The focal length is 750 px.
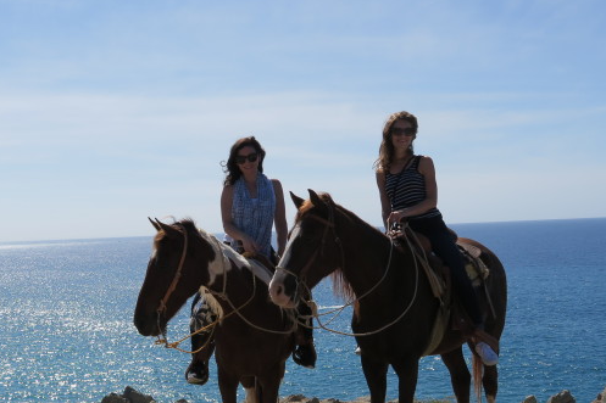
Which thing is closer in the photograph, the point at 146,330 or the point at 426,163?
the point at 146,330

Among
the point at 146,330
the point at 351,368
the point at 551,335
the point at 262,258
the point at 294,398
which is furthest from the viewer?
the point at 551,335

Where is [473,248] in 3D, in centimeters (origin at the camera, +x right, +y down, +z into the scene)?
(218, 64, 1011)

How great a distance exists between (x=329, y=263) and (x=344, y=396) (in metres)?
24.8

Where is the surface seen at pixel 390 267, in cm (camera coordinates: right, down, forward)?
(91, 71, 810)

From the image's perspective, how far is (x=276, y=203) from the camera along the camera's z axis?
28.7 ft

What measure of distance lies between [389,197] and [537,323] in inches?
1991

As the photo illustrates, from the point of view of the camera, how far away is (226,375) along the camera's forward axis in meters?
7.81

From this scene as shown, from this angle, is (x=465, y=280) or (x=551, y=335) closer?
(x=465, y=280)

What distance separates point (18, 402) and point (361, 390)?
52.5 feet

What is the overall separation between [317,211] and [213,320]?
1616 millimetres

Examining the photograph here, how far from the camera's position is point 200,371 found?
840 centimetres

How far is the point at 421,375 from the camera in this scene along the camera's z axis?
37.2 metres

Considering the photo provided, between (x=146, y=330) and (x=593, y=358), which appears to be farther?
(x=593, y=358)

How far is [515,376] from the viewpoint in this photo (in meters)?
35.9

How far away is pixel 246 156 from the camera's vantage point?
859 cm

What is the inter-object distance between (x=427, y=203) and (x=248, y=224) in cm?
199

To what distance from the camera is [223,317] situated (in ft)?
24.6

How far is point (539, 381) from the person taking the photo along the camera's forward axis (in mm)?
34724

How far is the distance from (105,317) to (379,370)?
224ft

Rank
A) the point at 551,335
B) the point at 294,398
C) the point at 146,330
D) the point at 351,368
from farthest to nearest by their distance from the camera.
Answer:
the point at 551,335, the point at 351,368, the point at 294,398, the point at 146,330

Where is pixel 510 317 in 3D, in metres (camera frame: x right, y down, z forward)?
(16.40, 9.45, 62.37)

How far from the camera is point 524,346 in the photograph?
4527 cm
